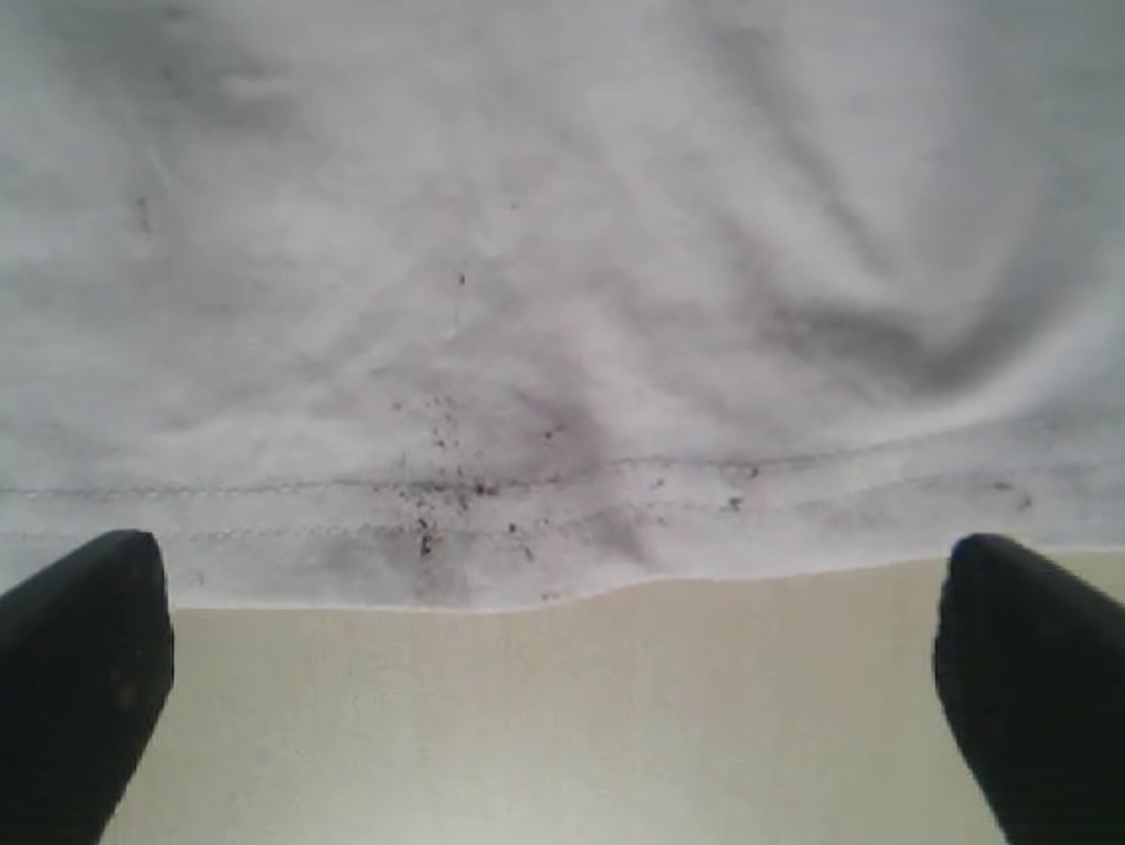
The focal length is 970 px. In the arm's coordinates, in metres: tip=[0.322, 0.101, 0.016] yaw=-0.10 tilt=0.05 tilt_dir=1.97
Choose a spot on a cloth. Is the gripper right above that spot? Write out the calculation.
Cloth: pixel (400, 250)
Going straight down, the gripper lands at: (550, 489)
Error right in the image ≈ -0.023 m
Error up in the image ≈ 0.035 m
Image right, in the arm's axes = (cos(yaw), sin(yaw)) = (cos(-0.10), sin(-0.10)) = (0.995, -0.100)
Image up, in the arm's axes = (-sin(yaw), cos(yaw)) = (0.100, 0.995)
Move = error right × image right + error up × image up = -0.023 × (0.995, -0.100) + 0.035 × (0.100, 0.995) = (-0.019, 0.037) m
Target = tip + move = (0.322, 0.101) + (-0.019, 0.037) = (0.303, 0.138) m
Distance to move = √((-0.019)² + 0.037²) = 0.042 m
Lined up (within 0.02 m)? 0.042 ≥ 0.02, so no
